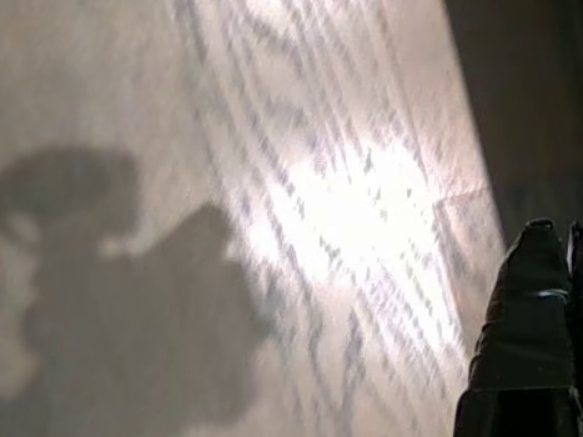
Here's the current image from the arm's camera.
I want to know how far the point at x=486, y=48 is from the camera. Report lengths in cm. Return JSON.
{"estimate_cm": 54.1}
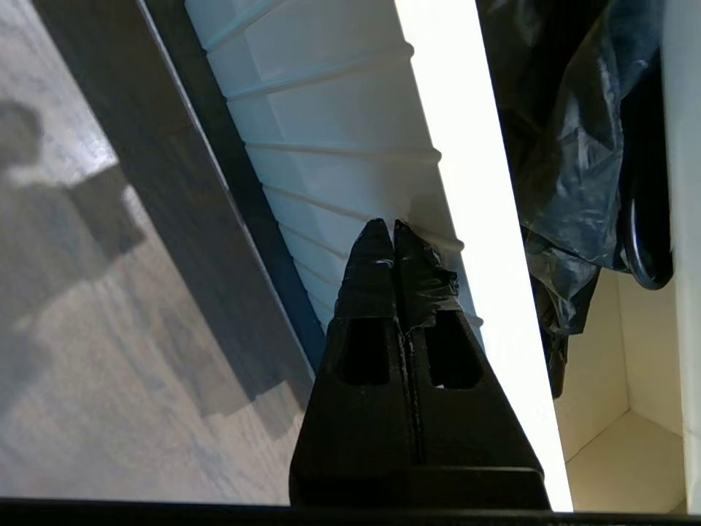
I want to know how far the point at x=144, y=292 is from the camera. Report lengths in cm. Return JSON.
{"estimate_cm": 47.9}
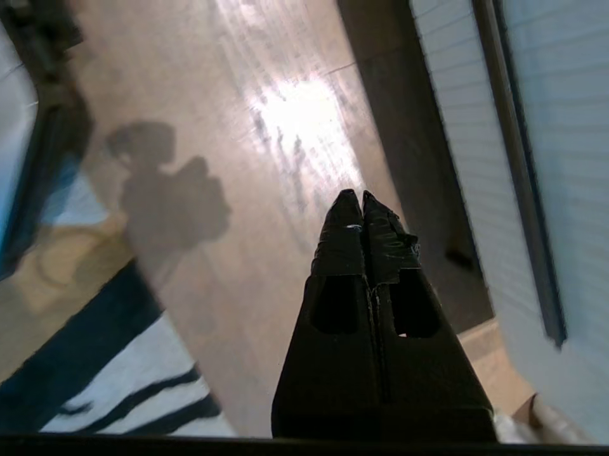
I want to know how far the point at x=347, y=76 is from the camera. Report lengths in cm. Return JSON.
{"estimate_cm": 58.3}
